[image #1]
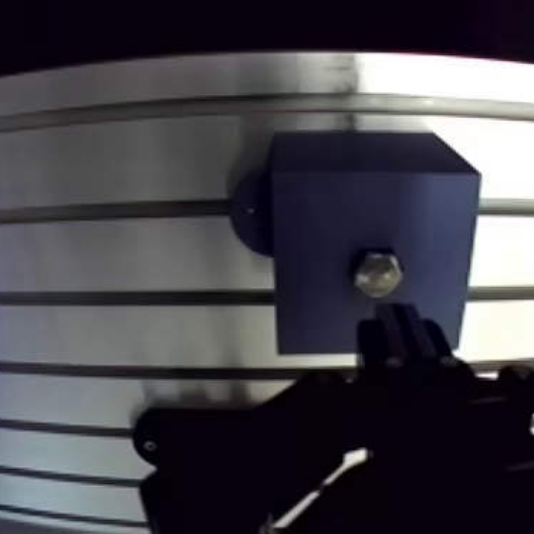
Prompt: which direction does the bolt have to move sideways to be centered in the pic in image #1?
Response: Left.

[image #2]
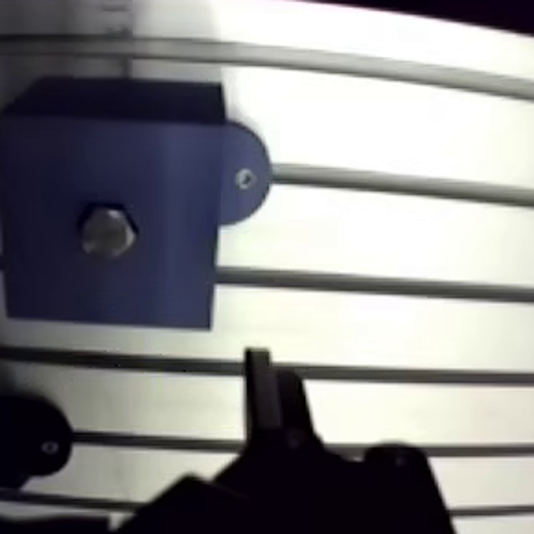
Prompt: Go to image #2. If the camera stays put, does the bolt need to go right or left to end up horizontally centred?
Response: Right.

